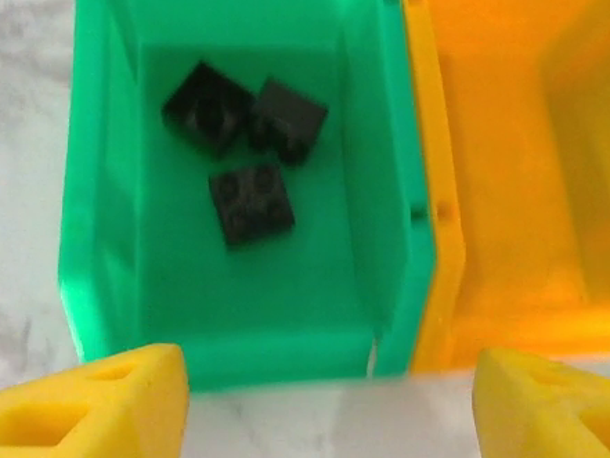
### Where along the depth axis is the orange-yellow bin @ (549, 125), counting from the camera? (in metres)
0.291 meters

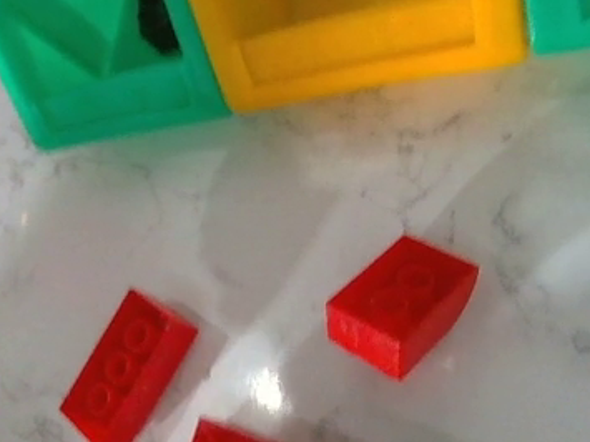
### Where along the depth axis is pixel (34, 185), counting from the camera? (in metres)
0.375 meters

